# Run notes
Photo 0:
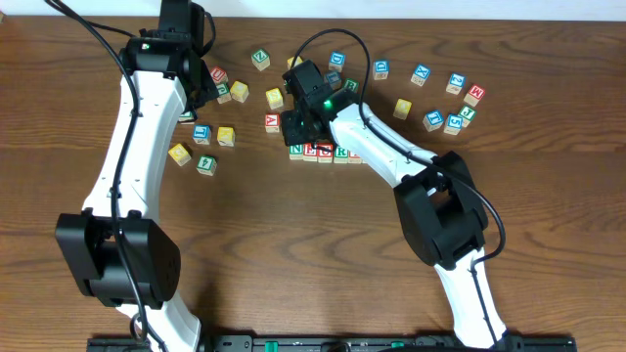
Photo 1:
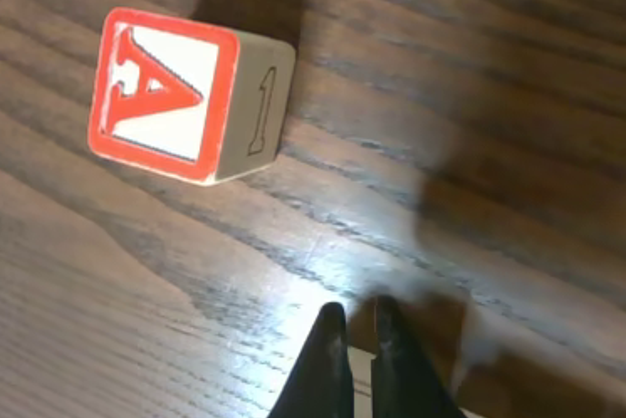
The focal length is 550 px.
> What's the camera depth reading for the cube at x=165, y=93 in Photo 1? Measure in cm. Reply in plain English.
About 10.3 cm from the camera.
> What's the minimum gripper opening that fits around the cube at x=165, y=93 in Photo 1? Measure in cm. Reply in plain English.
Probably around 4.0 cm.
